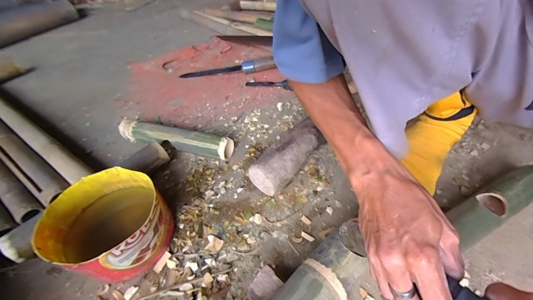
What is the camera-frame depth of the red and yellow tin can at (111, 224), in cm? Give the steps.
Edge pixels: (34, 228), (174, 228)
True size parallel to the image plane ≈ 22.5 cm
Apparent size = 174 - 34 = 140 px
Focal length ≈ 240 px
Distance from the camera = focal length · true size / apparent size = 240 · 22.5 / 140 = 38.6 cm
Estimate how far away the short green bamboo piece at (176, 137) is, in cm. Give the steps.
Edge pixels: (118, 128), (234, 150)
True size parallel to the image plane ≈ 27.1 cm
Apparent size = √((234 - 118)² + (150 - 128)²) = 118 px
Distance from the camera = focal length · true size / apparent size = 240 · 27.1 / 118 = 55.1 cm
